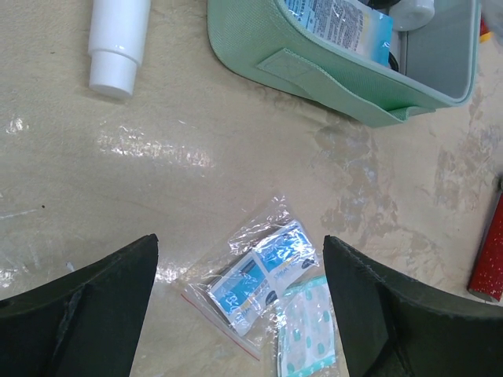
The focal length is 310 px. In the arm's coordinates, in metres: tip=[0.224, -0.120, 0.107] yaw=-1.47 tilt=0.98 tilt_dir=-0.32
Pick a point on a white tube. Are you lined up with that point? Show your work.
White tube: at (119, 23)
Going straight down, the gripper lands at: (177, 224)
Error right in the picture ~ -0.048 m
Error up in the picture ~ 0.124 m
Picture right, in the arm's axes = (cos(yaw), sin(yaw)) = (cos(-1.47), sin(-1.47)) = (0.101, -0.995)
Picture up, in the arm's axes = (-sin(yaw), cos(yaw)) = (0.995, 0.101)
Move = error right * picture right + error up * picture up = -0.048 * (0.101, -0.995) + 0.124 * (0.995, 0.101) = (0.119, 0.060) m
New position = tip + move = (0.224, -0.120) + (0.119, 0.060) = (0.343, -0.060) m
Distance to move = sqrt(0.119**2 + 0.060**2) = 0.133 m
Lined up (within 0.02 m)? 0.133 >= 0.02, so no
